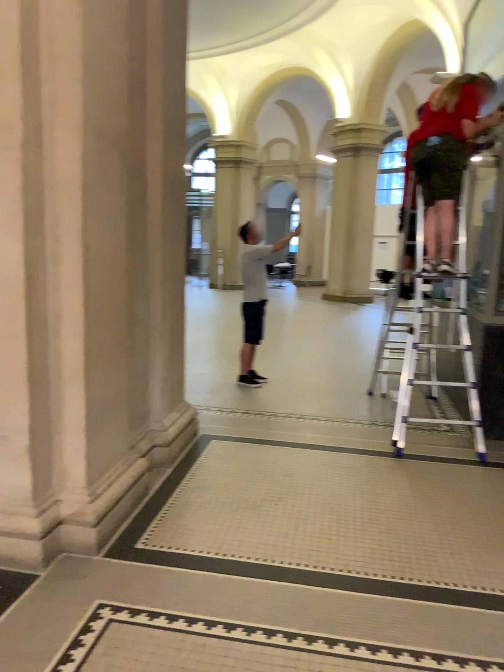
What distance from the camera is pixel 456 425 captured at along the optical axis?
13.7ft

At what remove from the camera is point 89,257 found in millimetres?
2627

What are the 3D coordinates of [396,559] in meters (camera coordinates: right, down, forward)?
(0.70, 1.10, 2.72)

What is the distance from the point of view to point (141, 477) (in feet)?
10.8

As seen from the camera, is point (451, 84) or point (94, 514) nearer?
point (94, 514)

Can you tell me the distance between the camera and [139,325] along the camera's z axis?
3.50m

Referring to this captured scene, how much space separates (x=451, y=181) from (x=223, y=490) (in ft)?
9.23

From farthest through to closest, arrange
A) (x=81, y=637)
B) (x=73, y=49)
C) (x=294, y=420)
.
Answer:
1. (x=294, y=420)
2. (x=73, y=49)
3. (x=81, y=637)

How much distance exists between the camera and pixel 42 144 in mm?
2451

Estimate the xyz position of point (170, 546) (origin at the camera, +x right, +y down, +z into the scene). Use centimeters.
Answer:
(-41, 105, 276)

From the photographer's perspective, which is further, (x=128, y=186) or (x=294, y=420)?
(x=294, y=420)

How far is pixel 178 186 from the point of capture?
12.6ft

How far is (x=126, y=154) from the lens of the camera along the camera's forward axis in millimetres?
3186

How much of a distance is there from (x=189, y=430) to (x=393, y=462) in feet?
4.90

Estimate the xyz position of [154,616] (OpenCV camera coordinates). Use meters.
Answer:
(-0.40, 1.14, 2.25)

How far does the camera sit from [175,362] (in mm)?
4219

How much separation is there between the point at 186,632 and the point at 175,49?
133 inches

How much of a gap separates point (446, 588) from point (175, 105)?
126 inches

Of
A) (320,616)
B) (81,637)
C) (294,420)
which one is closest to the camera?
(81,637)

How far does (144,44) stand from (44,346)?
6.40ft

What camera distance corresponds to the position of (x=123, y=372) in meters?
3.18

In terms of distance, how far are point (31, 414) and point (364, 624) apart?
1.70 metres

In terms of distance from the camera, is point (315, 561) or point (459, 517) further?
point (459, 517)
